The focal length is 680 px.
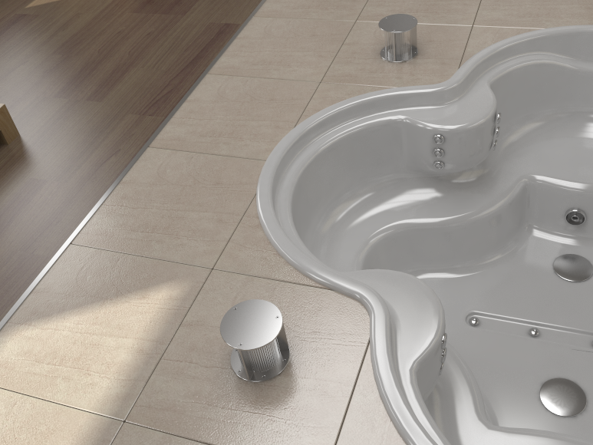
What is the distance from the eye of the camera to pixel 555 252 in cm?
266

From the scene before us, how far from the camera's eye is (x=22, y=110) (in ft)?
9.03

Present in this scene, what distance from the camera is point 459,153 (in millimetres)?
2438

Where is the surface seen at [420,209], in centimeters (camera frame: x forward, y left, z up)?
(259, -47, 5)

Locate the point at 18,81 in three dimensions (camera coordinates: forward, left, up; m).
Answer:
(2.94, 1.20, 0.61)

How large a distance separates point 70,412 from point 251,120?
4.04ft

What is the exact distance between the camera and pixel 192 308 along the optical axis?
185 centimetres

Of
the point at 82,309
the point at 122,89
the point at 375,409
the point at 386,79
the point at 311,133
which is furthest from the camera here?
the point at 122,89

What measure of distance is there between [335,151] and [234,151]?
37 cm

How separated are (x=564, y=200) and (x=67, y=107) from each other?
78.5 inches

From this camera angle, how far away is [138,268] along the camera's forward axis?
1988 mm

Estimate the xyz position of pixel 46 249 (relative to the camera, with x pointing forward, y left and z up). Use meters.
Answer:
(2.10, 0.77, -0.08)

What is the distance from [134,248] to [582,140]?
184cm

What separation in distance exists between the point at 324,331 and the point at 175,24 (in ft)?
6.42

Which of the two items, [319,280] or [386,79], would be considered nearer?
[319,280]

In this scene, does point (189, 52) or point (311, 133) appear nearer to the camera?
point (311, 133)

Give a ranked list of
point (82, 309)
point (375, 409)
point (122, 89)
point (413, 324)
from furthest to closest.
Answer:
point (122, 89)
point (82, 309)
point (413, 324)
point (375, 409)

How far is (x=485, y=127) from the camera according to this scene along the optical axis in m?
2.41

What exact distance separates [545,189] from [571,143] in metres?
0.27

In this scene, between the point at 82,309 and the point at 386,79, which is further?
the point at 386,79

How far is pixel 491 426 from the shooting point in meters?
1.91

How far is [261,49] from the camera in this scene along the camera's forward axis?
9.39ft

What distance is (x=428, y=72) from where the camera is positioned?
101 inches
